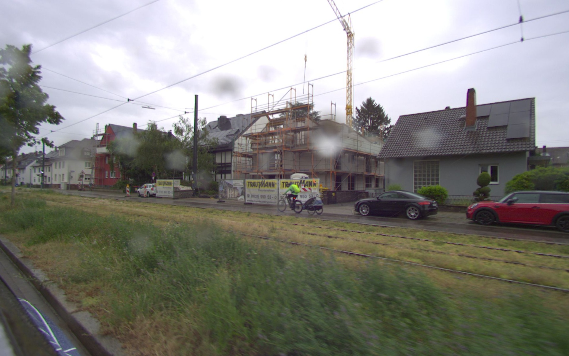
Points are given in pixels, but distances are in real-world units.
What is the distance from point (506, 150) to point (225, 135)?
30.9m

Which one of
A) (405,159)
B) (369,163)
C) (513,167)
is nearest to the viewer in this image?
(513,167)

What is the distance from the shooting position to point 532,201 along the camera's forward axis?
11.2m

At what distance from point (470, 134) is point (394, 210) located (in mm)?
11543

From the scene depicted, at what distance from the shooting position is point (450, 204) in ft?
56.1

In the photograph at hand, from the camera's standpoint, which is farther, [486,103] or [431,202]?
[486,103]

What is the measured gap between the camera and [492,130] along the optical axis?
2057cm

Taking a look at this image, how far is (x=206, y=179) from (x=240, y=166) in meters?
7.67

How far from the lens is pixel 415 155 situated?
869 inches

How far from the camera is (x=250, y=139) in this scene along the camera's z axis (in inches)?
1549

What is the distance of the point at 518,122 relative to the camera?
19.9 meters

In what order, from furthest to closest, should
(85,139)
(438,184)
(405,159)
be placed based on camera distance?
(85,139) > (405,159) > (438,184)

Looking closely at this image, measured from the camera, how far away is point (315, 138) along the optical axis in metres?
29.3

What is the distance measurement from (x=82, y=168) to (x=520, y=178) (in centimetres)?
7622

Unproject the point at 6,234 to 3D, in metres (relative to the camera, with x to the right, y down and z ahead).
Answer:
(-6.76, 1.37, 7.30)

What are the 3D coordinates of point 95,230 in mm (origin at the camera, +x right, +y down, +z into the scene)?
(-4761, 1325, 7625)

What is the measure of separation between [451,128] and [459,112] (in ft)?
7.78

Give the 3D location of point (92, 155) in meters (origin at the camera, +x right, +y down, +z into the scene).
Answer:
(-36.43, -4.03, 57.47)

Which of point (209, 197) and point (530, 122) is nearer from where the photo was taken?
point (530, 122)

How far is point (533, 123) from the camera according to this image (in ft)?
63.7

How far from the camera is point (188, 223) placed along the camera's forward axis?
10644 millimetres

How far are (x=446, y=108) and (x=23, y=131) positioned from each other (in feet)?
101
